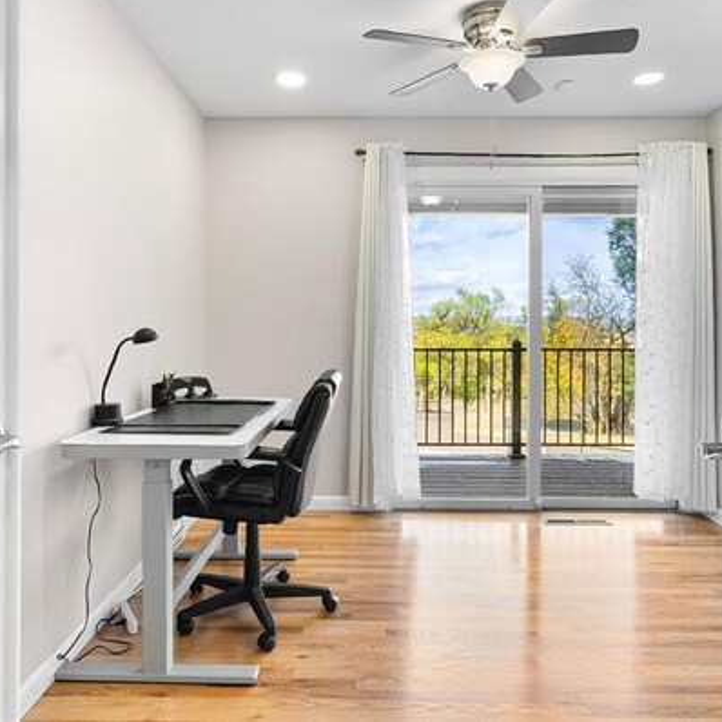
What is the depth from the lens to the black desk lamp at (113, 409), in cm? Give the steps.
Edges: (143, 327), (99, 427)
Physical size across the line of sight ≈ 44.3 cm
Apparent size = √((143 − 99)² + (427 − 327)²) = 109 px
Focal length ≈ 630 px
Distance from the camera = focal length × physical size ÷ apparent size = 630 × 44.3 ÷ 109 = 256.0 cm
